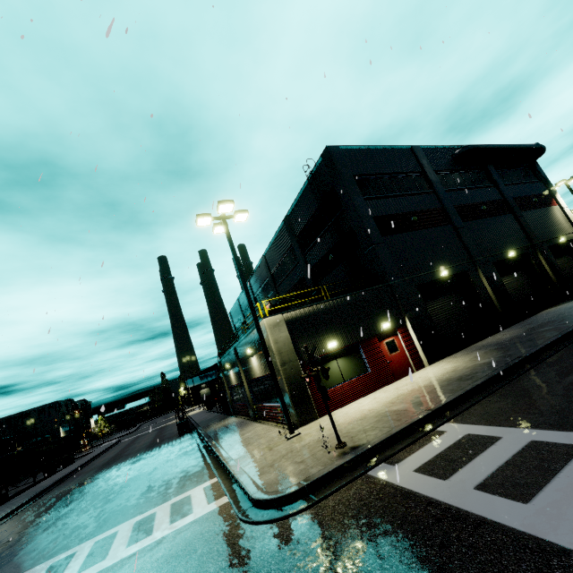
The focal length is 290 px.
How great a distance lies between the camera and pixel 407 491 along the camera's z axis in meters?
5.36

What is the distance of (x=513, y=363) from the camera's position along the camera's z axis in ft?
33.2

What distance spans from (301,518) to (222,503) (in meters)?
3.24

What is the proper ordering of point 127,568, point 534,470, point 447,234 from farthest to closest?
point 447,234 → point 127,568 → point 534,470

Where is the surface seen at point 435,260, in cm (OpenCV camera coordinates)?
(981, -168, 1886)

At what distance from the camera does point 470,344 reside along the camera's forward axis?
1770 cm

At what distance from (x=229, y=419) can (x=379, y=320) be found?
50.5 ft

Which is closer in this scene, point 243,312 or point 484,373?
point 484,373

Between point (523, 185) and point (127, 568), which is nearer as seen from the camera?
point (127, 568)

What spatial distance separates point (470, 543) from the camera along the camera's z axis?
3.74 metres

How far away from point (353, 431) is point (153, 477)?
1086 cm

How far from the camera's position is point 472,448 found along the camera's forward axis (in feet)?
19.9

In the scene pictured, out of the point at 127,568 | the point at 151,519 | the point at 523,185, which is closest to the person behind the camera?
the point at 127,568

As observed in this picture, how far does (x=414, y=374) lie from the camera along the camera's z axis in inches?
568

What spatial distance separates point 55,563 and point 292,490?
734cm

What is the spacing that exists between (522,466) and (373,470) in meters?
2.91

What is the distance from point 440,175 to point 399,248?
31.1 ft

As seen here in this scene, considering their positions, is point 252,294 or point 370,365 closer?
point 370,365

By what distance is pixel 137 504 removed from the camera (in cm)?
1054

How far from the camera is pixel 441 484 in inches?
204

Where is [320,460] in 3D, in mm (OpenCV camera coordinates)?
(895, 4642, 7637)

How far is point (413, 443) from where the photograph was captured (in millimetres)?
7266

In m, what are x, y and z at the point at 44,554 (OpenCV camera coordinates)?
(-7.50, 8.31, 8.88)
